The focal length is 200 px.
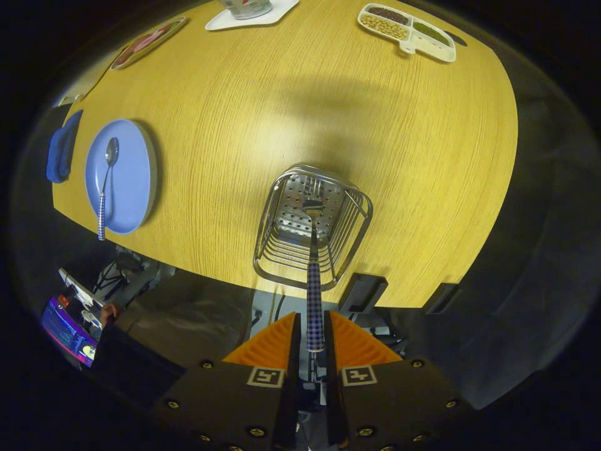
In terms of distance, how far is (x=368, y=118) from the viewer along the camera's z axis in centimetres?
19.9

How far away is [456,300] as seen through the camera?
317 millimetres

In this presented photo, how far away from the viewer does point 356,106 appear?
0.195 m

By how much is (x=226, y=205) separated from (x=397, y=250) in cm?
24.3

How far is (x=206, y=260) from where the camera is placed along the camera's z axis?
286mm

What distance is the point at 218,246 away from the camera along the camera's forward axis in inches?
10.85

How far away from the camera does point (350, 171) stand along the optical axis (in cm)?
22.7

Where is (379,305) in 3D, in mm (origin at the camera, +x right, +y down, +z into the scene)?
(134, 157, 310)

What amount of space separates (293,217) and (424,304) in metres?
0.306

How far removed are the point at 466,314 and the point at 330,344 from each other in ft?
1.400

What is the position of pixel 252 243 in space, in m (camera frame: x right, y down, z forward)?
(-0.065, 0.027, 0.271)

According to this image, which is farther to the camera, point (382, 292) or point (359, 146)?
point (382, 292)

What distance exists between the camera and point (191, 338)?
1.045 feet

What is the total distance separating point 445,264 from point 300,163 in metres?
0.287

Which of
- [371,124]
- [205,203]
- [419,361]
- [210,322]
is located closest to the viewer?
[419,361]

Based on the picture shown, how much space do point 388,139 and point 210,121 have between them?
219 millimetres

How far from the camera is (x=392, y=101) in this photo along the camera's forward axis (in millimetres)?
186

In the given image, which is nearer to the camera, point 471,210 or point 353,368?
point 353,368

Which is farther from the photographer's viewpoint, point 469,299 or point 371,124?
point 469,299

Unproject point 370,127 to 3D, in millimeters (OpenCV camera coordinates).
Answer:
(79, -132, 204)

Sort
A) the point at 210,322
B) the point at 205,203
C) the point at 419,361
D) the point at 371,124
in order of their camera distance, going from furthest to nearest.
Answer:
the point at 210,322 > the point at 205,203 > the point at 371,124 > the point at 419,361

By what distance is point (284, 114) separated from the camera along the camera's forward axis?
0.205m

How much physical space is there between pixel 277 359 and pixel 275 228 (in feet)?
0.602
